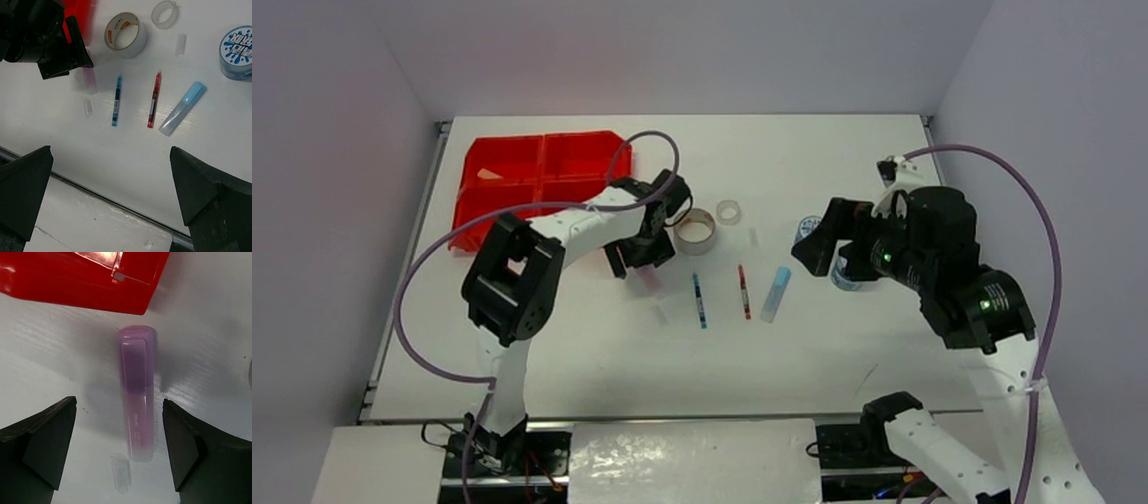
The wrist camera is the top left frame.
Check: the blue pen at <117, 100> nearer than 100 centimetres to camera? Yes
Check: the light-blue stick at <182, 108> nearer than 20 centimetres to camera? No
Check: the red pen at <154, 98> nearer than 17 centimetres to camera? No
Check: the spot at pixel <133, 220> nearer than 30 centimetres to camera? No
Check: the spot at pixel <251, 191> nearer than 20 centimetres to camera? Yes
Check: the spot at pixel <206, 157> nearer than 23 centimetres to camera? No
